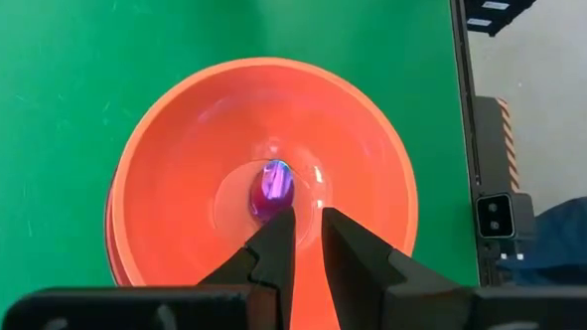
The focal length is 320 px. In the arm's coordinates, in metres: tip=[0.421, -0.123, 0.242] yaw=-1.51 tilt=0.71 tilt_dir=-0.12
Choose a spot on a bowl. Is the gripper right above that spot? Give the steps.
Bowl: pixel (256, 176)
Going straight down, the gripper lands at: (256, 260)
Gap right in the picture ≈ -0.003 m
Gap up in the picture ≈ 0.086 m
Picture right, in the arm's axes = (cos(yaw), sin(yaw)) = (cos(-1.51), sin(-1.51)) = (0.061, -0.998)
Picture up, in the arm's axes = (-sin(yaw), cos(yaw)) = (0.998, 0.061)
Move = gap right × picture right + gap up × picture up = -0.003 × (0.061, -0.998) + 0.086 × (0.998, 0.061) = (0.086, 0.008) m
Goal = tip + move = (0.421, -0.123) + (0.086, 0.008) = (0.507, -0.115) m
Distance to move = √(0.086² + 0.008²) = 0.086 m
Lined up (within 0.02 m)? 0.086 ≥ 0.02, so no
